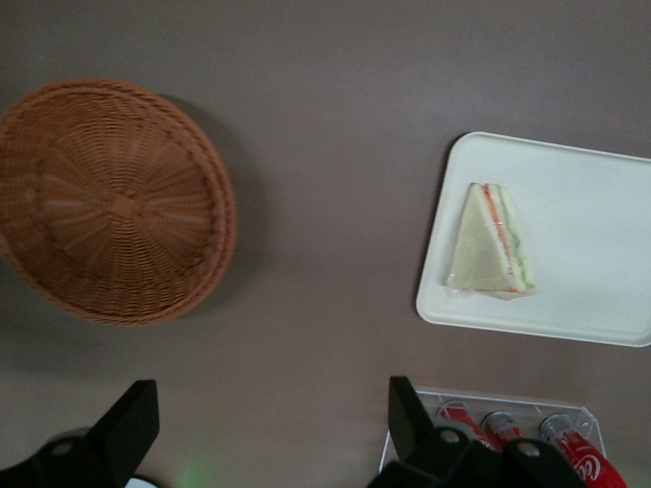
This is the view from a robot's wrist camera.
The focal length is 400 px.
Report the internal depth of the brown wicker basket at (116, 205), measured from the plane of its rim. 0.047 meters
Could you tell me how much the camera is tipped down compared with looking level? 75°
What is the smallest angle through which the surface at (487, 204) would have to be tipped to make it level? 3°
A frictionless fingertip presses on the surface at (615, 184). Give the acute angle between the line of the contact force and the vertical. 0°
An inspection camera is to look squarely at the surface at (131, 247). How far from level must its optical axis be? 85°
